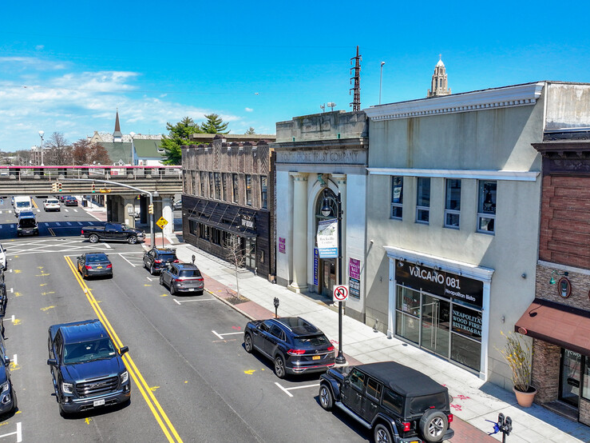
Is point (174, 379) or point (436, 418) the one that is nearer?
point (436, 418)

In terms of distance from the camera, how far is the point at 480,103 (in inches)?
692

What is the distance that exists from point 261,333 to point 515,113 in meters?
11.6

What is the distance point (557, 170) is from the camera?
15.3 metres

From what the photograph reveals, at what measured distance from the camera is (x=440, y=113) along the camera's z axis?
1940cm

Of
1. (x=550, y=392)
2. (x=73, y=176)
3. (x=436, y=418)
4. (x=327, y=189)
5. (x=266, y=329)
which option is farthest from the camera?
(x=73, y=176)

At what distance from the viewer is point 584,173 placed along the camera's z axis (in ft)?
48.0

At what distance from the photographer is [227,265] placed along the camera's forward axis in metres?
39.2

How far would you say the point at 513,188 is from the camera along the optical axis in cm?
1667

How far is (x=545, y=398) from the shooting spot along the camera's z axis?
15.8m

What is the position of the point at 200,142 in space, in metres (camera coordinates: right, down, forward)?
(-9.86, -8.23, 54.50)

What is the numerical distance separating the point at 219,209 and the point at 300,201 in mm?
13294

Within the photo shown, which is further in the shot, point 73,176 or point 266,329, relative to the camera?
point 73,176

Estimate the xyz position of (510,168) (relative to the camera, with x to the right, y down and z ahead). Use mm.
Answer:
(6912, -1703, 16767)

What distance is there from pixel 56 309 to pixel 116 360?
1256 centimetres

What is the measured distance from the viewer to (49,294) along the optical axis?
29.6 m

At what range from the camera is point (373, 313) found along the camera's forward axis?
2340cm

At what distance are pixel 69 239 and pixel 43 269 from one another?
16.4 metres

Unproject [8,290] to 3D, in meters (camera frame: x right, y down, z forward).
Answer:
(-16.85, 4.06, 30.54)

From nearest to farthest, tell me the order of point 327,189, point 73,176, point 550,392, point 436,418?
1. point 436,418
2. point 550,392
3. point 327,189
4. point 73,176

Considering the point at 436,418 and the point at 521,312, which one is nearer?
the point at 436,418

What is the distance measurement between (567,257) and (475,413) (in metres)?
5.30

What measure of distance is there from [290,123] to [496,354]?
17.9 meters
